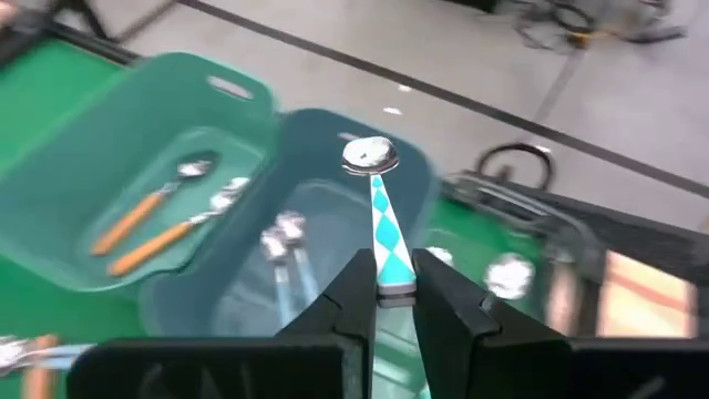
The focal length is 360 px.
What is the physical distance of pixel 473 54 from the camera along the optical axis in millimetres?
1940

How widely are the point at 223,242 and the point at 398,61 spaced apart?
1723 millimetres

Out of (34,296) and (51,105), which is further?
(51,105)

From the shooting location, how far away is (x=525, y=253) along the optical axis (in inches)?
17.61

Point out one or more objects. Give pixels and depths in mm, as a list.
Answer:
- teal-patterned spoon [380, 216]: 126 mm

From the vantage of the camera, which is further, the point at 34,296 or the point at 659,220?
the point at 659,220

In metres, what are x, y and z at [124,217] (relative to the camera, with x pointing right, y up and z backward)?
(-0.288, -0.017, -0.439)

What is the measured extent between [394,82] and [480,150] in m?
0.551

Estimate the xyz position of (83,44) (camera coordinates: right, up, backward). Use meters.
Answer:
(-0.453, 0.262, -0.587)

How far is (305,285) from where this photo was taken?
0.414m

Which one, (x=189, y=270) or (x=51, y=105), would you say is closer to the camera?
(x=189, y=270)

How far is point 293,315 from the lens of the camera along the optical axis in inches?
15.64

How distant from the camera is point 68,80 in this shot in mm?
556

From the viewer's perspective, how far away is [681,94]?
1.875m

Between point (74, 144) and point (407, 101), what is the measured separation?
5.007 ft

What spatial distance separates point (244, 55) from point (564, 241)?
1828 millimetres

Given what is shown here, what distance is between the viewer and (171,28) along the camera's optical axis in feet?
6.306

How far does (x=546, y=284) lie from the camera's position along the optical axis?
0.424 meters
